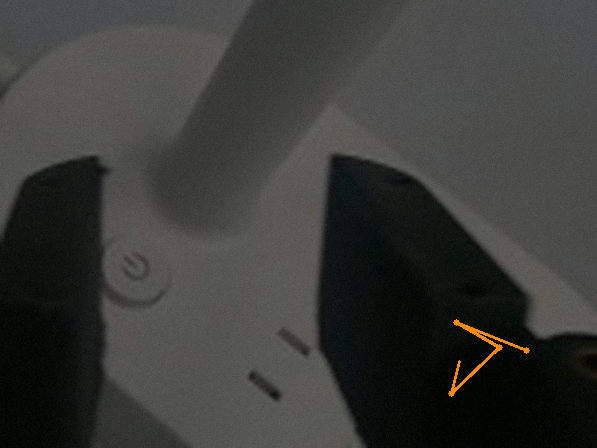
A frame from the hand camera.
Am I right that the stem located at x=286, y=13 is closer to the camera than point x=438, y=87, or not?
yes

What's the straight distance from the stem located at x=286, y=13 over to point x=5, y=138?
0.075m

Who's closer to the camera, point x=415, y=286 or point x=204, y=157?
point x=415, y=286

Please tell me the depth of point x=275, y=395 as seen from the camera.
0.179m

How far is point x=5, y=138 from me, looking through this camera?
0.179m

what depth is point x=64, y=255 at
0.081m

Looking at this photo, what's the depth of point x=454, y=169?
0.276m

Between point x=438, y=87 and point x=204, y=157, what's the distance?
0.137m

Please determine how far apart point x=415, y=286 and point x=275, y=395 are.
0.102m

